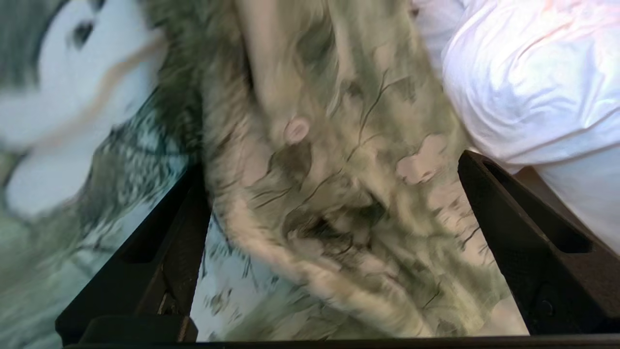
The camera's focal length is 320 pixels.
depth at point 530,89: 0.630 metres.
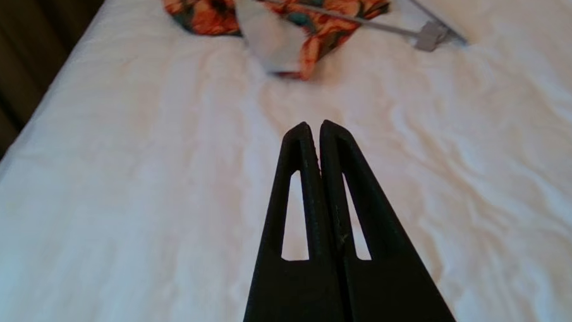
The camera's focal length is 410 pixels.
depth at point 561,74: 0.540 metres.
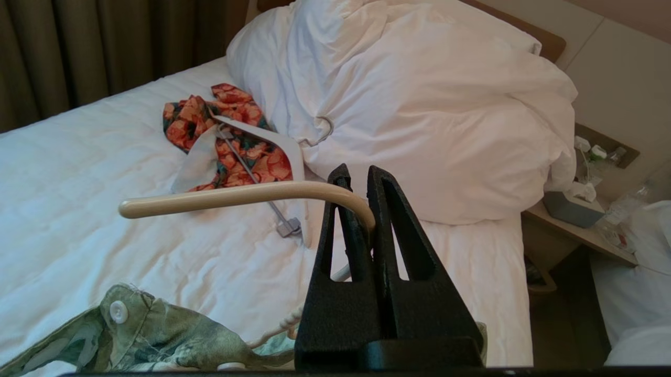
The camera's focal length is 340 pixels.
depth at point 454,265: 0.799 metres.
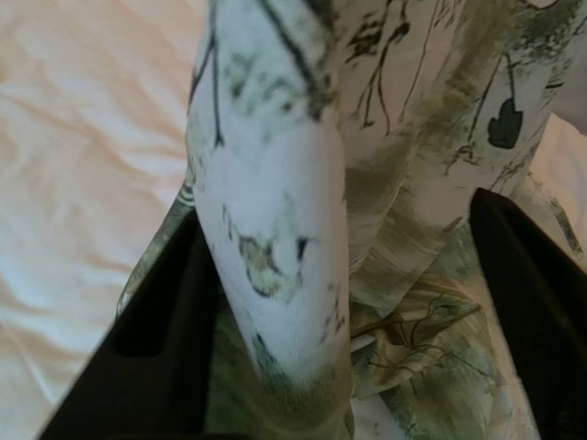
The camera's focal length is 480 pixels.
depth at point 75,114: 0.448 metres.
